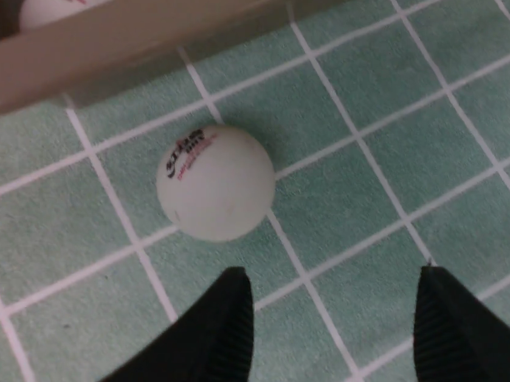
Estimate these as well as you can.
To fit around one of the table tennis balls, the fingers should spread 40 mm.
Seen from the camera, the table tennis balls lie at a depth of 178 mm.
